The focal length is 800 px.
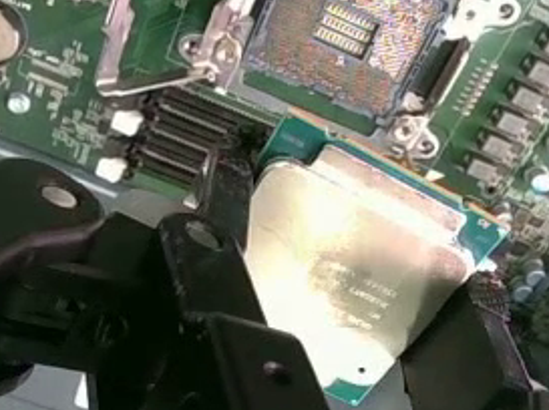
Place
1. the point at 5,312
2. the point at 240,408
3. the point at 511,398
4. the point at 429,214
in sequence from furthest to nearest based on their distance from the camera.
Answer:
the point at 429,214 > the point at 511,398 > the point at 5,312 > the point at 240,408

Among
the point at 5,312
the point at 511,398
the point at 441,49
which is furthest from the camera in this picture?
the point at 441,49

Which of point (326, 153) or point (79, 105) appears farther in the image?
point (79, 105)

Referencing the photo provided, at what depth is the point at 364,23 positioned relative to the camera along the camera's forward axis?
11.04 inches

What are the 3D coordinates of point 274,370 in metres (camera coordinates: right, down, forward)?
(0.000, 0.019, 0.089)

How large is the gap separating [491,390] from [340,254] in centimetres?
3.6

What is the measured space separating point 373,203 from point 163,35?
0.555ft

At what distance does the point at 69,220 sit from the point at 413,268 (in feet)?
0.218

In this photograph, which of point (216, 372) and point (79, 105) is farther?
point (79, 105)

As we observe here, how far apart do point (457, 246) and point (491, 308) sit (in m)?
0.013

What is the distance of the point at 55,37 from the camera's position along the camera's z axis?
0.956 feet

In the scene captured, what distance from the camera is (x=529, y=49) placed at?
28.4 centimetres

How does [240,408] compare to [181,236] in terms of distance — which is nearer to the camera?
[240,408]

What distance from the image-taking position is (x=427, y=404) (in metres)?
0.141

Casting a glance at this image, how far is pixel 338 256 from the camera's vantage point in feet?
0.474

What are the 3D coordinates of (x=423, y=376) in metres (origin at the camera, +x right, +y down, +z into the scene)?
(0.028, 0.032, 0.146)

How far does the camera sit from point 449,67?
0.942 feet

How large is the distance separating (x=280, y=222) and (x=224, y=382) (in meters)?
0.062

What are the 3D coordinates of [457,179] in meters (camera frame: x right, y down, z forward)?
(0.071, -0.009, 0.311)

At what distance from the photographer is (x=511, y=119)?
11.47 inches

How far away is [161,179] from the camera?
1.033 ft

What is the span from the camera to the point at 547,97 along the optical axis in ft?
0.958

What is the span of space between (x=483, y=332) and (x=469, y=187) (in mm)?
184
